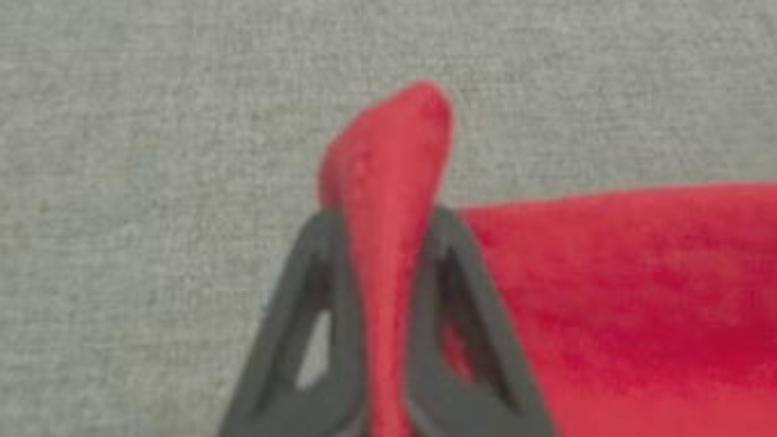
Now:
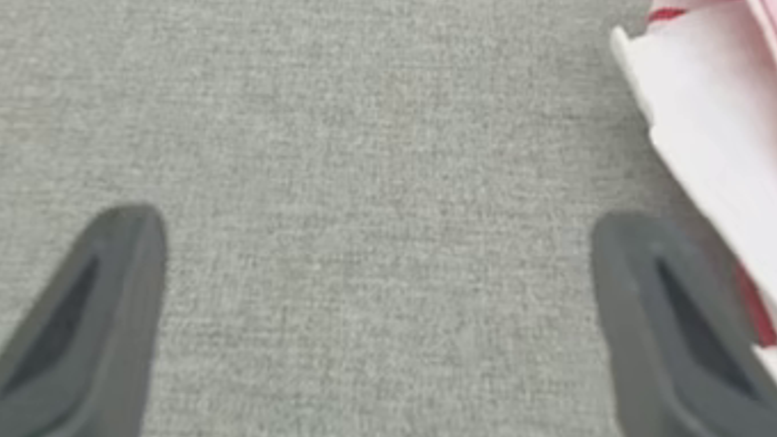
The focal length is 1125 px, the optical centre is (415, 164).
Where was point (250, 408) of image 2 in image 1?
out of view
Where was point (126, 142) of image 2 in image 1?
out of view
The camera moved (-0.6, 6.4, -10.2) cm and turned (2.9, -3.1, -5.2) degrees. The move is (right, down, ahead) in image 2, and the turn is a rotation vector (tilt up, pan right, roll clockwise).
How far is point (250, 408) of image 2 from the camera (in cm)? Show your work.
In image 1: out of view, so can't triangulate
Depth ≈ 17.8 cm
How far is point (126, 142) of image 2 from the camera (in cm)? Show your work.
In image 1: out of view, so can't triangulate
Depth ≈ 22.5 cm
